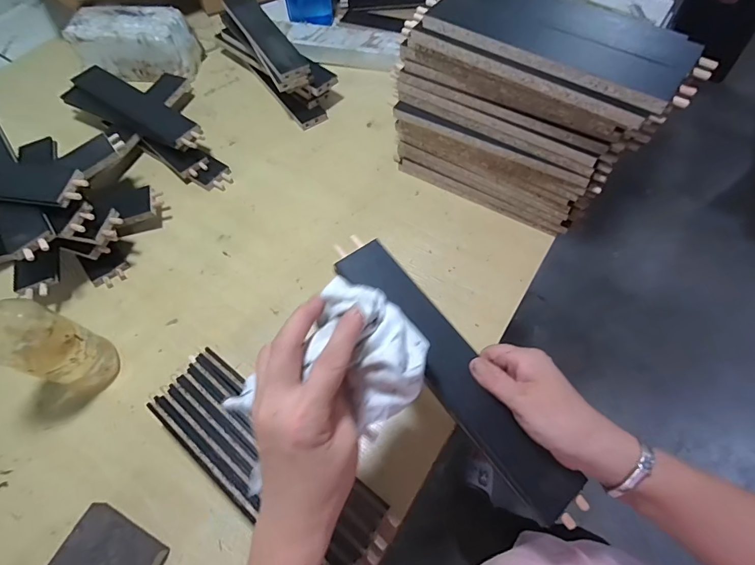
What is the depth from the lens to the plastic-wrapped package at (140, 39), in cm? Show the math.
Edges: (63, 38), (199, 41)
Actual size across the line of sight ~ 27.4 cm
Size in pixels = sqrt((199 - 63)**2 + (41 - 38)**2) = 136 px
Focal length ~ 410 px
Depth = focal length * actual size / size in pixels = 410 * 27.4 / 136 = 82.6 cm
